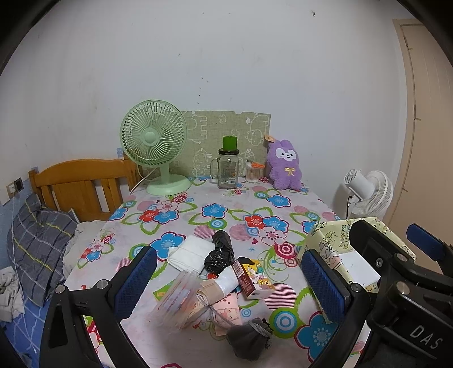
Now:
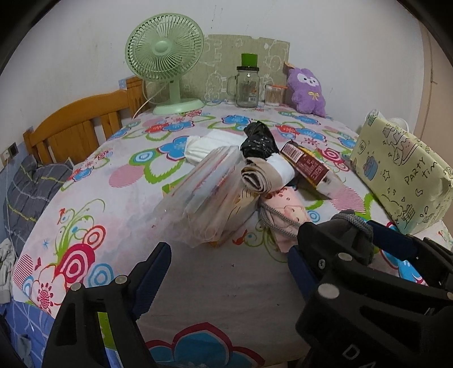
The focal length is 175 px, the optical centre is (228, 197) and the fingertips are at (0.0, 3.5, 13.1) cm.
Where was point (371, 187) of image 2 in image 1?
[309, 282]
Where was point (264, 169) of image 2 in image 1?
[209, 292]
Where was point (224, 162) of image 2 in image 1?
[187, 286]
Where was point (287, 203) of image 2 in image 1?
[227, 306]
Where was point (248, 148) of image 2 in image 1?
[209, 263]
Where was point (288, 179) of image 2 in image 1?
[231, 290]
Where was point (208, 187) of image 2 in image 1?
[177, 305]
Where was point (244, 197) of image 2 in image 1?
[198, 306]
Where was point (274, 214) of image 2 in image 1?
[217, 314]
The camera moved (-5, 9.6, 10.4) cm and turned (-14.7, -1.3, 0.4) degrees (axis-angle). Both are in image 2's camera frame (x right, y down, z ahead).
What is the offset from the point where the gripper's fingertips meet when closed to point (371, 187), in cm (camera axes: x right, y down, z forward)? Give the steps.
Same point in image 1: (309, 282)
Lens distortion: too large to triangulate
Depth ≈ 18.6 cm
Right of the camera ≈ 20.3 cm
Down from the camera ≈ -1.4 cm
From the fingertips = (right, down, depth) - fingertips = (20.3, -1.4, 18.6) - (0.0, 3.5, 13.1) = (20.3, -4.9, 5.5) cm
Between the fingers? no
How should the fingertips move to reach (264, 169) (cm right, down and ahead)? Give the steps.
Same point in image 1: (209, 292)
Lens distortion: too large to triangulate
Depth ≈ 14.1 cm
Right of the camera = (x - centre x) · depth / focal length = (264 - 228) · 14.1 / 175 = 2.9 cm
Down from the camera = (y - centre y) · depth / focal length = (169 - 197) · 14.1 / 175 = -2.3 cm
From the fingertips = (right, down, depth) - fingertips = (2.9, -2.3, 14.1) - (0.0, 3.5, 13.1) = (2.9, -5.8, 1.0) cm
Between the fingers? no
